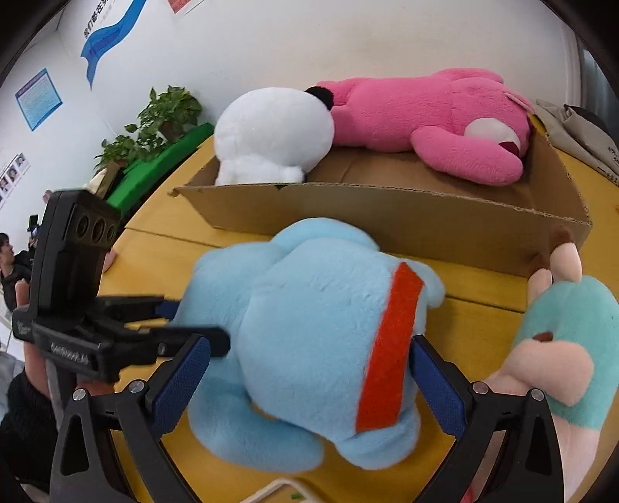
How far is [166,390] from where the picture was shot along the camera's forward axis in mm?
65

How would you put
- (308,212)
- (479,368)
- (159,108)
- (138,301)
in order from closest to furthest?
(479,368) → (138,301) → (308,212) → (159,108)

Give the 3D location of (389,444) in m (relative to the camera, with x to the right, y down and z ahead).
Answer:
(0.041, 0.088, 0.088)

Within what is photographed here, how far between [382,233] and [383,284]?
0.337 ft

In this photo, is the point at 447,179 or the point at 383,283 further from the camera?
the point at 447,179

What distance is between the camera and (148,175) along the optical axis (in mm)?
867

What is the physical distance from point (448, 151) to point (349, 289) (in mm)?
225

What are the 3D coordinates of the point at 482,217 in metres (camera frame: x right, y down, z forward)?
(0.125, -0.035, 0.133)

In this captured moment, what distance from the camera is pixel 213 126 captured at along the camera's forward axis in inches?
42.64

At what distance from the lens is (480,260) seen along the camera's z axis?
169mm

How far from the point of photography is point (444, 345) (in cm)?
15.2

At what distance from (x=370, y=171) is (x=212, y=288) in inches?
9.92

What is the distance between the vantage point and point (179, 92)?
0.844 m

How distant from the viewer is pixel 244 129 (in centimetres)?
23.9

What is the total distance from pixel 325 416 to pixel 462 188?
278 millimetres

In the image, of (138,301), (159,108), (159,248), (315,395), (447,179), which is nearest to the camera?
(315,395)

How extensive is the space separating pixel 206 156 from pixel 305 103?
0.475 meters

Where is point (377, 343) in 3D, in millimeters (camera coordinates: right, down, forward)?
(31, 34, 98)

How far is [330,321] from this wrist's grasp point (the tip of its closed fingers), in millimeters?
25

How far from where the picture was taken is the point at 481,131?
186mm

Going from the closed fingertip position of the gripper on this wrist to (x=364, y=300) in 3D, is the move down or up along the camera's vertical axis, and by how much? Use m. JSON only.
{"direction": "up", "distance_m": 0.021}

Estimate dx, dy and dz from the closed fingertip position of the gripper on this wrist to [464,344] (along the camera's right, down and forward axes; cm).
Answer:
(12.0, 2.3, 1.6)

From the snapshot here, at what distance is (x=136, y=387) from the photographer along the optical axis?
61 mm

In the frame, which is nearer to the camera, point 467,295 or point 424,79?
point 467,295

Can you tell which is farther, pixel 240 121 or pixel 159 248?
pixel 159 248

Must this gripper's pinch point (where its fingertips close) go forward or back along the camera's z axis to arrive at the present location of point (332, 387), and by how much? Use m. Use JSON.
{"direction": "back", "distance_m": 0.030}

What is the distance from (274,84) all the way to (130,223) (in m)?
0.784
